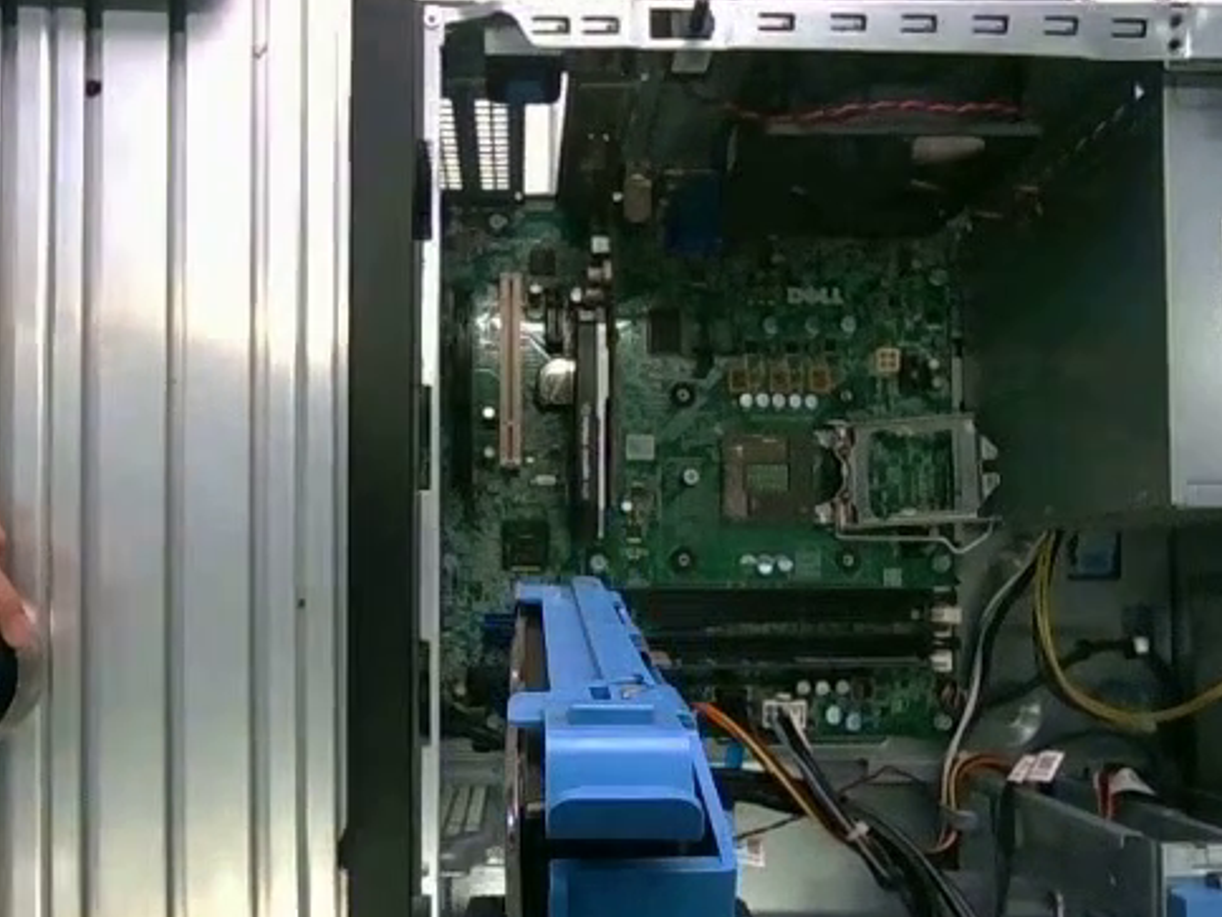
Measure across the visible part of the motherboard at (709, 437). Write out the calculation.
Real size: about 20.2 cm
Endpoints: (698, 698), (717, 253)
Size in pixels = sqrt((717 - 698)^2 + (698 - 253)^2) = 445 px
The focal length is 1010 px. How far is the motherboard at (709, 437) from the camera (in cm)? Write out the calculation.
Depth = focal length * real size / size in pixels = 1010 * 20.2 / 445 = 45.8 cm
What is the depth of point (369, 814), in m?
0.29
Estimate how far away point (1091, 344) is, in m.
0.36
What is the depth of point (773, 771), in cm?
40.1
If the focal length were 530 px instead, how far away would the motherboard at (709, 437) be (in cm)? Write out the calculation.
Depth = focal length * real size / size in pixels = 530 * 20.2 / 445 = 24.1 cm
